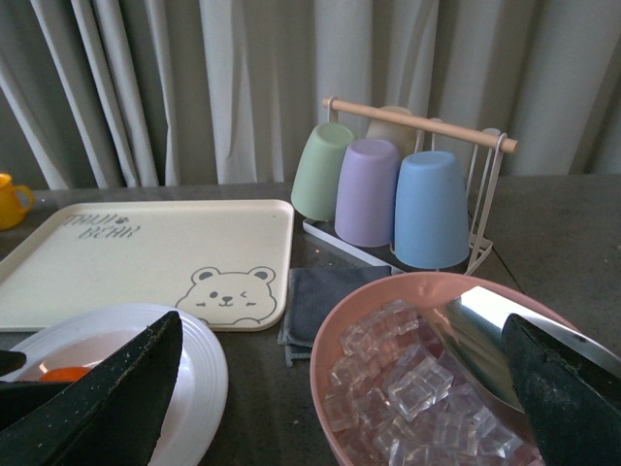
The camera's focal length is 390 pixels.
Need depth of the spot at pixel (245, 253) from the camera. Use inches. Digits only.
20.1
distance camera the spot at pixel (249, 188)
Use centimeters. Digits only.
67.4
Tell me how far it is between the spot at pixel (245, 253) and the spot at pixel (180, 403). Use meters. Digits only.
0.229
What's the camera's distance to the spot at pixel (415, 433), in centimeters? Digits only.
25.0
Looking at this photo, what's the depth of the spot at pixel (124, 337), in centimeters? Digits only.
36.0
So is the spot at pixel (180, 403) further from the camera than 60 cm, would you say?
nope
